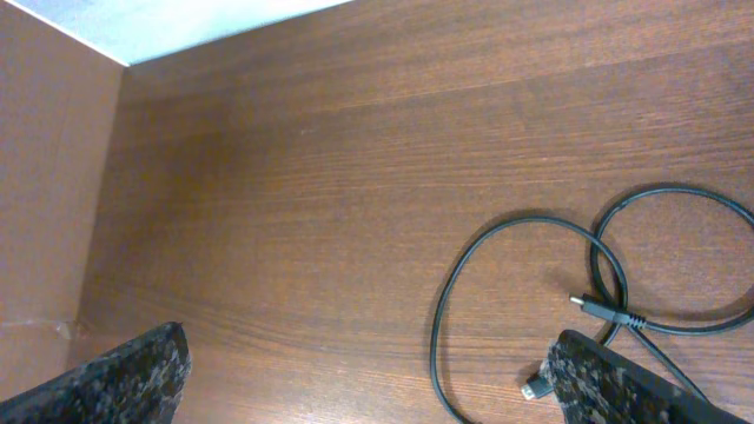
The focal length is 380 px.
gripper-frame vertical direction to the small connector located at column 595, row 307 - down
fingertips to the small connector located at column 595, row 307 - 265 millimetres
